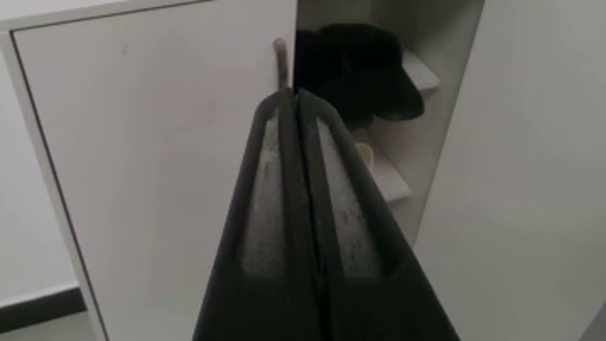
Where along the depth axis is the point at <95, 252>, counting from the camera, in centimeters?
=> Close to 53.9 cm.
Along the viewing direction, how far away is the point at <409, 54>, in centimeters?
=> I'd say 72.8 cm.
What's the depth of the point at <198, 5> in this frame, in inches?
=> Approximately 16.4 in.
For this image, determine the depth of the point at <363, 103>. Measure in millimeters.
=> That's 627 mm.
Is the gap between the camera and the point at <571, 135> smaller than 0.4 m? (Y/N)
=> N
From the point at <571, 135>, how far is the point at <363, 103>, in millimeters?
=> I'd say 211 mm.
